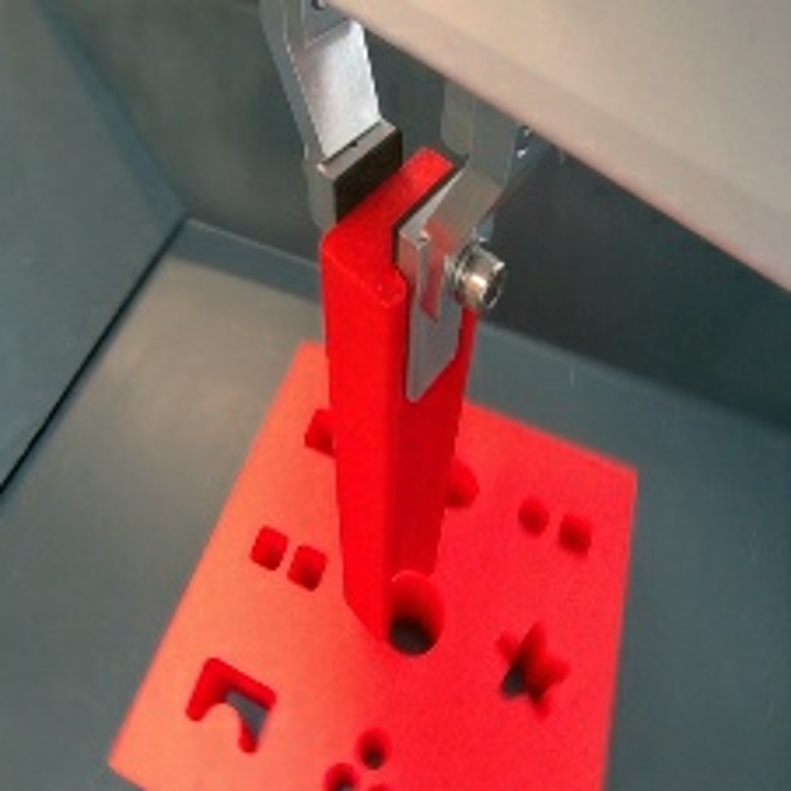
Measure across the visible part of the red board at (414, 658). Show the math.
Actual size ≈ 22.8 cm
Edges: (196, 571), (606, 735)
Apparent size = √((606 - 196)² + (735 - 571)²) = 442 px
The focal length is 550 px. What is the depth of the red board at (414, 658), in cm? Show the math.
Depth = focal length × actual size / apparent size = 550 × 22.8 / 442 = 28.4 cm
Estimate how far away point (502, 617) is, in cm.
29.9
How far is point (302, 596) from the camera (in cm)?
30.6
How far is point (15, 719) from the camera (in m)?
0.33
